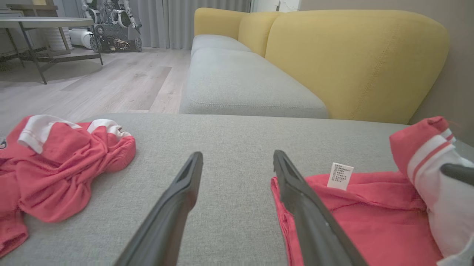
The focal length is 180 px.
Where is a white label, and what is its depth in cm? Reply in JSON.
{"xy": [341, 171], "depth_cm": 21.8}
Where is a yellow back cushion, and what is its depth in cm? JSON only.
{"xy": [364, 55], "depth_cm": 59.9}
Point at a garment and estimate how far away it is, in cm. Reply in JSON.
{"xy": [58, 152], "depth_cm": 20.9}
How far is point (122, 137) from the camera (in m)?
0.284
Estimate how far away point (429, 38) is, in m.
0.524
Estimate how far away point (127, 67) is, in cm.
201.9
